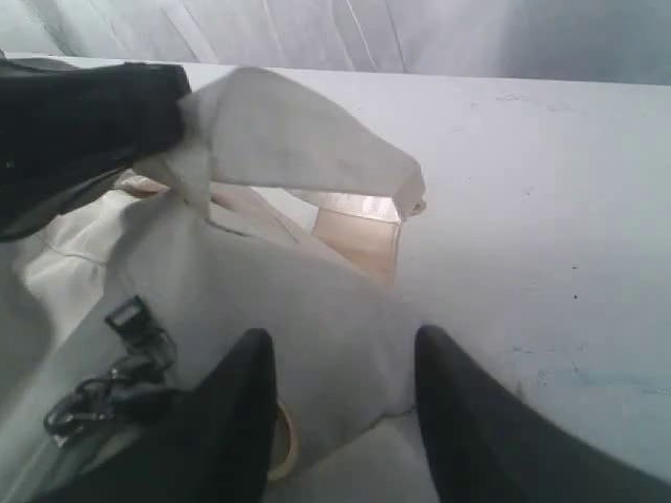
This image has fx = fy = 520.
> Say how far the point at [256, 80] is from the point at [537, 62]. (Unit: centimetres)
47.7 cm
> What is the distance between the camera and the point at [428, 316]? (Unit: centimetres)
36.8 cm
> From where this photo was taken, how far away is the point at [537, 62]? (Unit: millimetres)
559 mm
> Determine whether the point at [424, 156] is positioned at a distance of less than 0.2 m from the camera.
no
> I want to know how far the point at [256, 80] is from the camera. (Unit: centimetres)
17.6 cm
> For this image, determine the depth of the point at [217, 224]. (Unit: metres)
0.170 m
